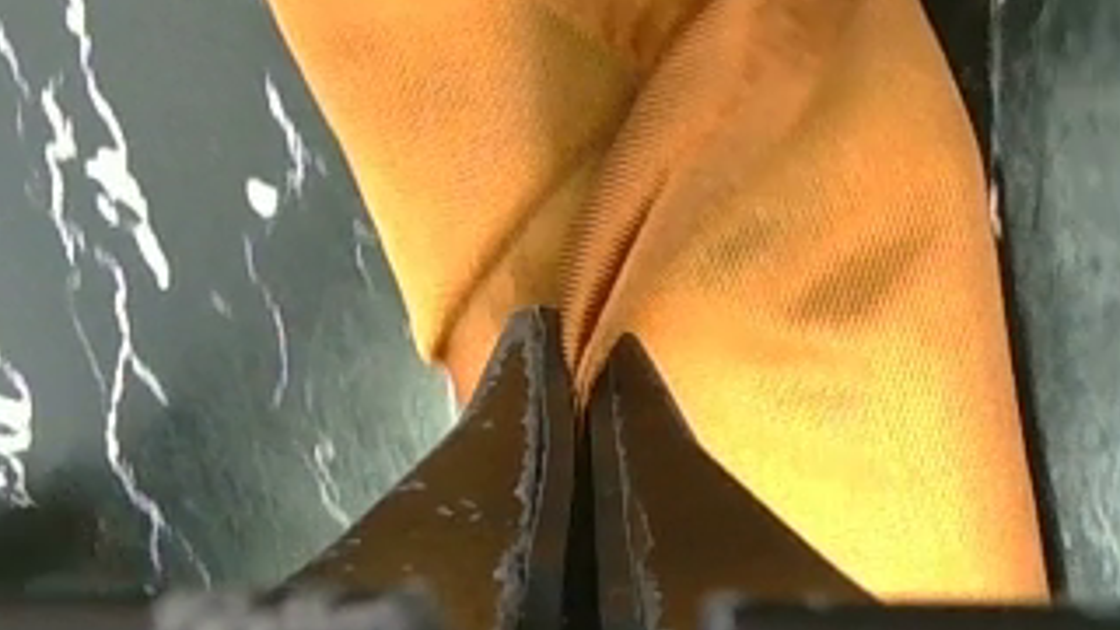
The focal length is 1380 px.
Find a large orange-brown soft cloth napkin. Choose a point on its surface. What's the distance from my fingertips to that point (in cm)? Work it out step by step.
Where the fingertips would meet: at (582, 358), depth: about 14.9 cm
Large orange-brown soft cloth napkin: at (621, 57), depth: about 15.3 cm
Forward = object depth - fingertip depth = 15.3 - 14.9 = 0.4 cm
Right of the fingertips: about 0.4 cm
Down from the fingertips: about -3.3 cm
Distance = sqrt(forward^2 + right^2 + down^2) = sqrt(0.4^2 + 0.4^2 + (-3.3)^2) = 3.3 cm
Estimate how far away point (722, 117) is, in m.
0.143
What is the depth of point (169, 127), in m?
0.219
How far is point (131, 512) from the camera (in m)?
0.290
